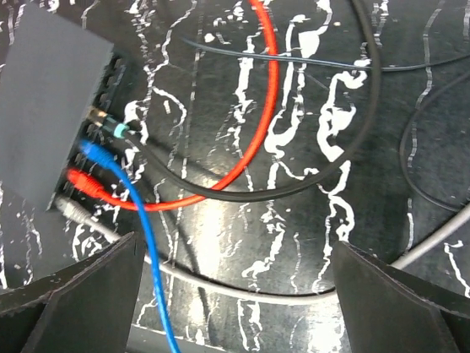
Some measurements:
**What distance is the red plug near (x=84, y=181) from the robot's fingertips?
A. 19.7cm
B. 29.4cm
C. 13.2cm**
A

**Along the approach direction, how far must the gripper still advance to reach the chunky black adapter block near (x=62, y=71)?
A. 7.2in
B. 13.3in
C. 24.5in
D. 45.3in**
A

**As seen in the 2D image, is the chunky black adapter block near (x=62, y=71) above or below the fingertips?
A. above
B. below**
A

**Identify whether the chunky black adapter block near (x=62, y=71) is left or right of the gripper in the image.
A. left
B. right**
A

